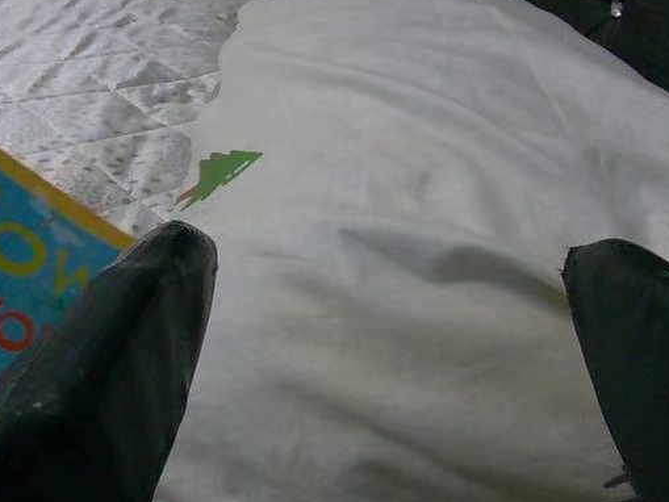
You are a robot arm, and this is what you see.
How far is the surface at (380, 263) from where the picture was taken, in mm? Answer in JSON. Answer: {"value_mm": 189}
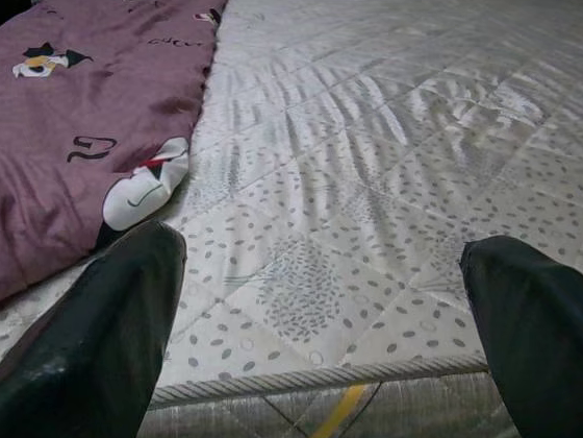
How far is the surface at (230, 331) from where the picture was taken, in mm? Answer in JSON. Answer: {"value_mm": 301}
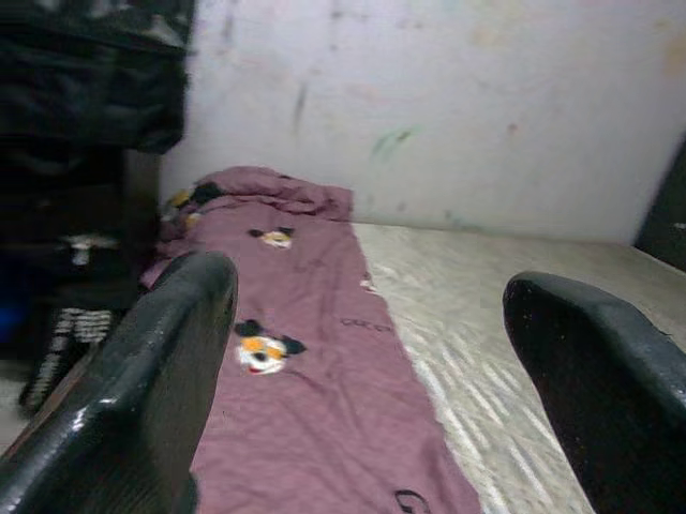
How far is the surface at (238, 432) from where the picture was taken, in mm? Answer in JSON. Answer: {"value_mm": 583}
